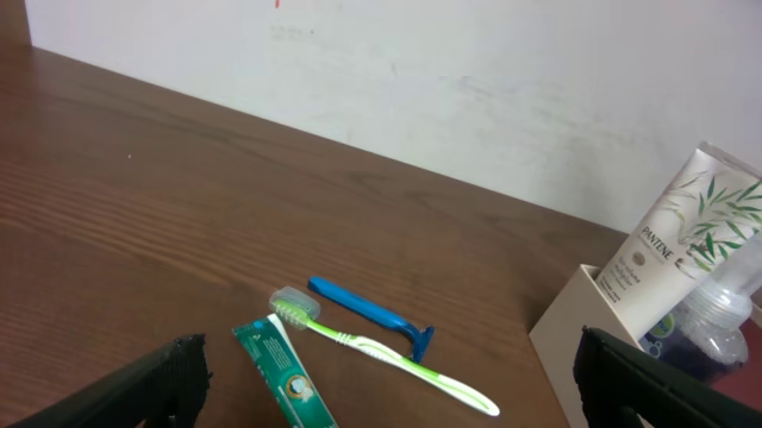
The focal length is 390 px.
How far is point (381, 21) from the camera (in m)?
0.52
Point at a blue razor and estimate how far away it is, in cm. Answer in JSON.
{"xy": [324, 287], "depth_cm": 32.9}
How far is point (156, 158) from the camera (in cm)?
43.2
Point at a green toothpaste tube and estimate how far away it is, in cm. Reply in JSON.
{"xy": [263, 338], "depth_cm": 27.1}
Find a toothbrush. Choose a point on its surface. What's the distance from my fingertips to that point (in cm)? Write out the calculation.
Where the fingertips would meet: at (379, 351), depth ≈ 9.5 cm
Toothbrush: at (292, 314), depth ≈ 29.4 cm
Ahead = object depth − fingertip depth = 29.4 − 9.5 = 19.9 cm
Right of the fingertips ≈ -6.9 cm
Down from the fingertips ≈ 4.2 cm
Total distance = √(ahead² + right² + down²) = √(19.9² + (-6.9)² + 4.2²) = 21.5 cm
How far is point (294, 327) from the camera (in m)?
0.30
